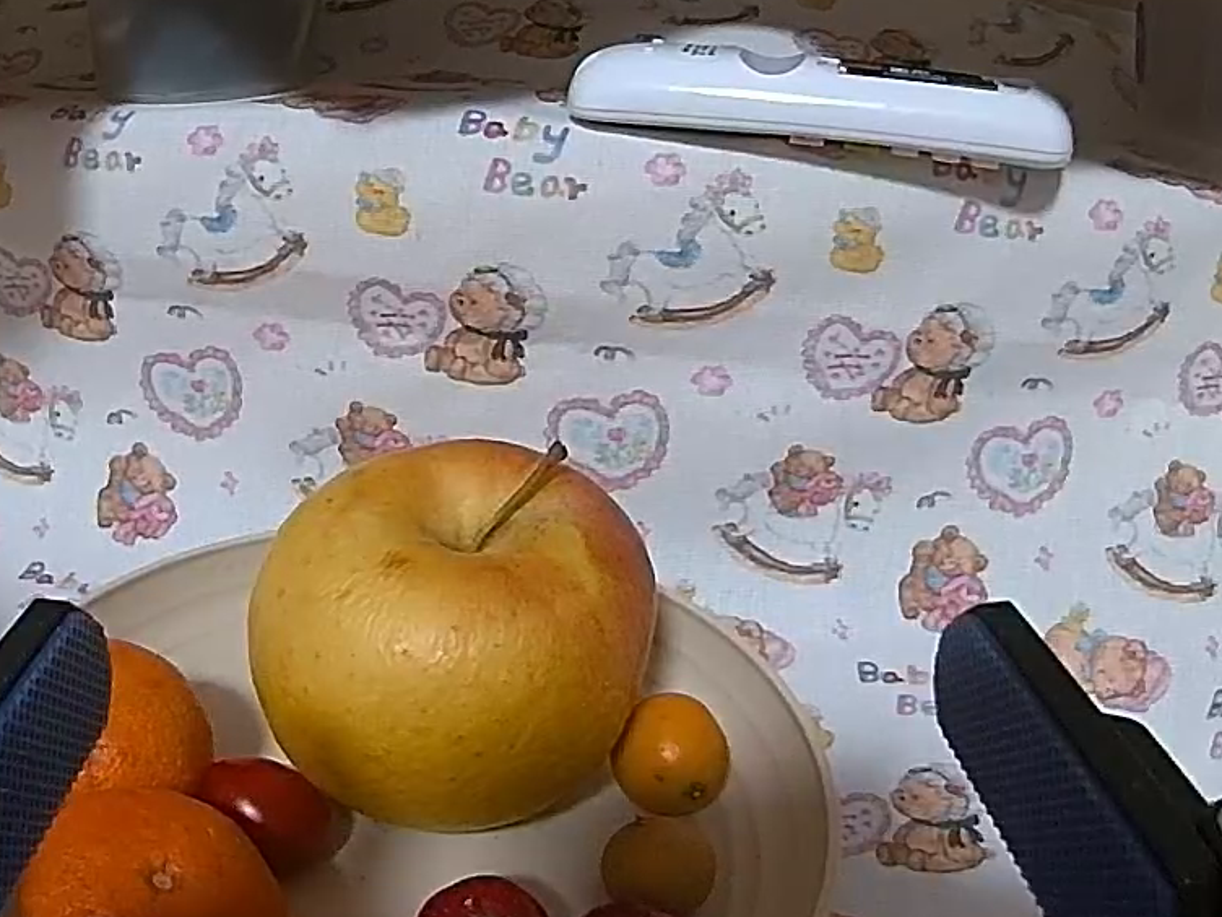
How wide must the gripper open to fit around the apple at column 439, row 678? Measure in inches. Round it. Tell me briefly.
The apple at column 439, row 678: about 3 inches.
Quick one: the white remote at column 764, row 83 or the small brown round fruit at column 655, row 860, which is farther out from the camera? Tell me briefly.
Probably the white remote.
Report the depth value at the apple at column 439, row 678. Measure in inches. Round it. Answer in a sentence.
I'd say 7 inches.
